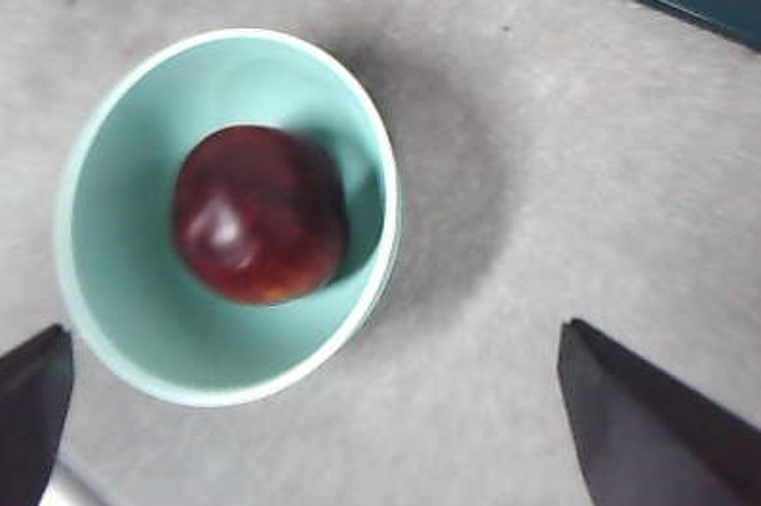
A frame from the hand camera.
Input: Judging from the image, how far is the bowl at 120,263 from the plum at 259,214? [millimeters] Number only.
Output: 65
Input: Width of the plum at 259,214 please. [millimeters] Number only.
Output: 57
